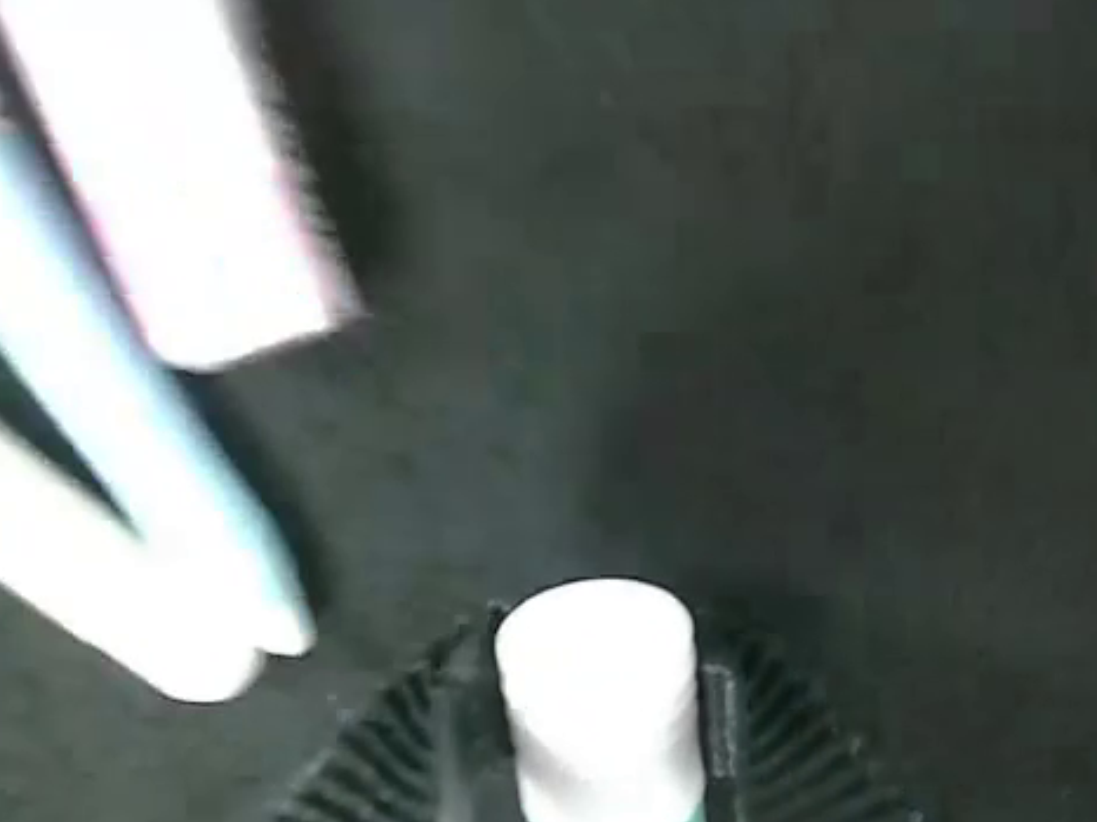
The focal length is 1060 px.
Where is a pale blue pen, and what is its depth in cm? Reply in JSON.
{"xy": [3, 239], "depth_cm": 11.7}
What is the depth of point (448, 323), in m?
0.130
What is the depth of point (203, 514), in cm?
12.8
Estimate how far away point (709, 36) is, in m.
0.122
